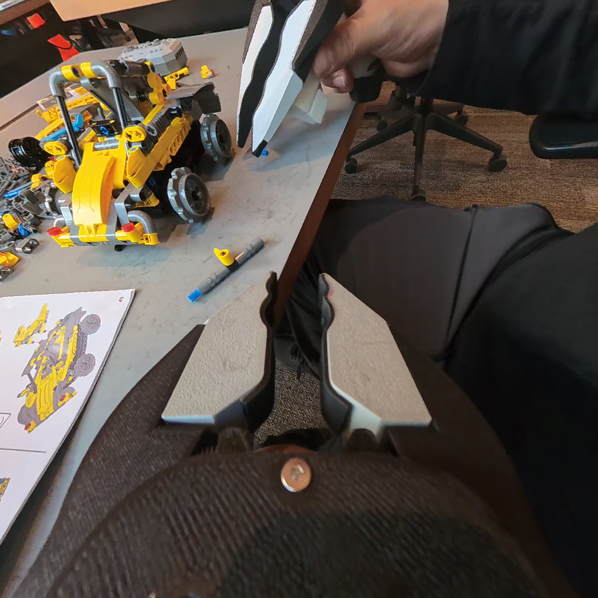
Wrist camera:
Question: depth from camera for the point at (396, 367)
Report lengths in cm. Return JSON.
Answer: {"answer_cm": 7.8}

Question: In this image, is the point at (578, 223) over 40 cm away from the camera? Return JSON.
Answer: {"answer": true}

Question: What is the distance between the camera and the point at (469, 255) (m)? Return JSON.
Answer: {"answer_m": 0.247}

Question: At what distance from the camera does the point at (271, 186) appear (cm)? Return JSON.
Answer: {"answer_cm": 21.8}

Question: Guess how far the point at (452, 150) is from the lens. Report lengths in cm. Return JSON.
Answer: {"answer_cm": 120.7}

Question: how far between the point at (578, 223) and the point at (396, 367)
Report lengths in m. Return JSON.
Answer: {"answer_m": 1.318}

